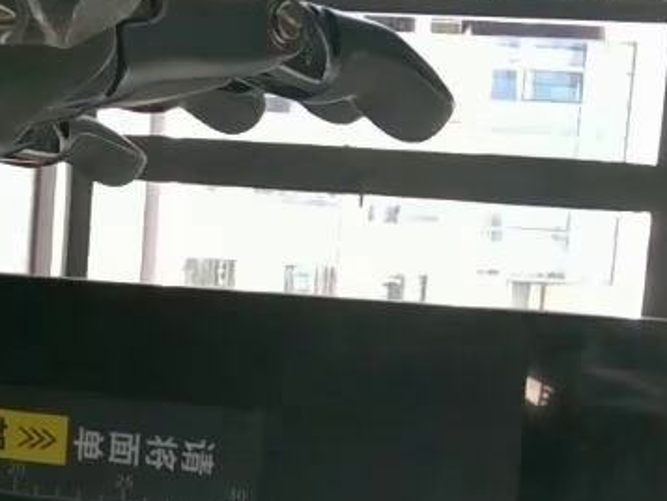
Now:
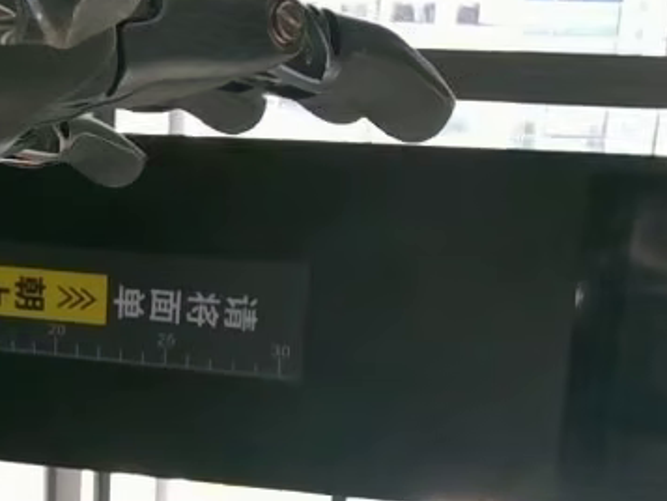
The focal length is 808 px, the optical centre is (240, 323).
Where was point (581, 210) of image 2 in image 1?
[524, 365]
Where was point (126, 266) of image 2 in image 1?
[87, 408]
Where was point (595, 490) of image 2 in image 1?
out of view
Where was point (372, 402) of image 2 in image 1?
out of view
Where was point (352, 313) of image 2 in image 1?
[306, 459]
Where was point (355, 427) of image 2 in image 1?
out of view
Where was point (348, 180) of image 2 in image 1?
[303, 332]
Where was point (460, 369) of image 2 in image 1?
out of view
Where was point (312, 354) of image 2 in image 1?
[268, 499]
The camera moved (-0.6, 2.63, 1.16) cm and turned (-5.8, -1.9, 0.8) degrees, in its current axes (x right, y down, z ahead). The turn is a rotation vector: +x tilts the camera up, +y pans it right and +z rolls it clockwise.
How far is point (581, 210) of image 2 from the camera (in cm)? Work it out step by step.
In image 1: (524, 365)
Lens distortion: small
Corrected for the turn = (524, 365) rotated by (5.8, 1.9, -0.8) degrees = (555, 279)
Parallax in y = 279 − 210 = 69 px
Pixels from centre = 279 − 323 = -44 px
Depth = (focal length × move down − pixels from centre × move ahead) / parallax = (808 × 2.63 − (-44) × 1.16) / 69 = (2125.04 − (-51.04)) / 69 = 2176.08 / 69 = 31.5 cm
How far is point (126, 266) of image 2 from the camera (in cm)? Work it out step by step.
In image 1: (87, 408)
Lens distortion: small
Corrected for the turn = (87, 408) rotated by (5.8, 1.9, -0.8) degrees = (116, 328)
Parallax in y = 328 − 266 = 62 px
Pixels from centre = 328 − 323 = 5 px
Depth = (focal length × move down − pixels from centre × move ahead) / parallax = (808 × 2.63 − 5 × 1.16) / 62 = (2125.04 − 5.8) / 62 = 2119.24 / 62 = 34.2 cm
